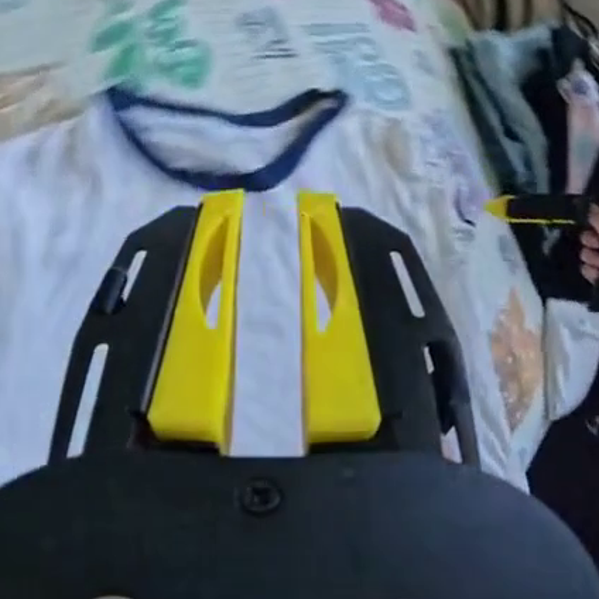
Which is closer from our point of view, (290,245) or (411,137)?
(290,245)

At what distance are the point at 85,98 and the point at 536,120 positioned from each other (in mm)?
647

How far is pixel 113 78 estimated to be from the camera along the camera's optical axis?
9.82 inches

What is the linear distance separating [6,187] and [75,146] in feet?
0.187

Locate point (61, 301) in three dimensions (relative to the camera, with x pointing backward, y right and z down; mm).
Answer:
(-228, -149, 9)

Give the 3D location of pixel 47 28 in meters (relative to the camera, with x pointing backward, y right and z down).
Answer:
(-0.218, -0.199, -0.197)

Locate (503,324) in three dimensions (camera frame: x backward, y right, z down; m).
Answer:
(-0.518, 0.278, 0.046)

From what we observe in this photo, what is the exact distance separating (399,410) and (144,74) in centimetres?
30.7

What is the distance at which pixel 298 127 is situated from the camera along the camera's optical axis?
342 mm

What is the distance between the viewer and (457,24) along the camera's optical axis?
631 millimetres

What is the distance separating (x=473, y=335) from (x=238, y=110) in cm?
37.3

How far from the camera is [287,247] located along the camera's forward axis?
1.060 ft

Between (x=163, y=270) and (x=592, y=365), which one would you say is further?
(x=592, y=365)

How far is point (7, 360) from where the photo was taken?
208mm

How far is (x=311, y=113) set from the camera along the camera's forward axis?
34.9 cm

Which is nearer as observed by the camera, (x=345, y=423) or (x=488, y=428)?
(x=345, y=423)

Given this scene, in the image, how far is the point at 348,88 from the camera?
1.304 feet

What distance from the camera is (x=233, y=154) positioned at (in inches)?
11.82

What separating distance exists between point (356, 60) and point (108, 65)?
30.2 centimetres

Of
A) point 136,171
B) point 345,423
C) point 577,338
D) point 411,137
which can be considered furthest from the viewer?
point 577,338

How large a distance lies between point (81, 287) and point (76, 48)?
18.5cm

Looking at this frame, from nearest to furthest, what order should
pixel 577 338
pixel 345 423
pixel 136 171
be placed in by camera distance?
pixel 345 423
pixel 136 171
pixel 577 338

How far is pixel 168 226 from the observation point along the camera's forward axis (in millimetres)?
100
